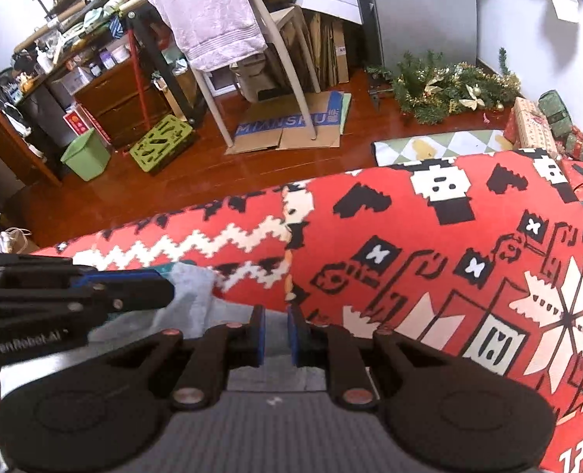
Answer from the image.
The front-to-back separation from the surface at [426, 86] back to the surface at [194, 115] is 13 inches.
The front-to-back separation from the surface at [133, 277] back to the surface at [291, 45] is 35 inches.
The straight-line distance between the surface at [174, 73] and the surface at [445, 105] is 47 inches.
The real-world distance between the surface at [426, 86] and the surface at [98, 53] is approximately 64 inches.
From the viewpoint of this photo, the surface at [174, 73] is 44 inches away.
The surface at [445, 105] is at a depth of 37 inches.
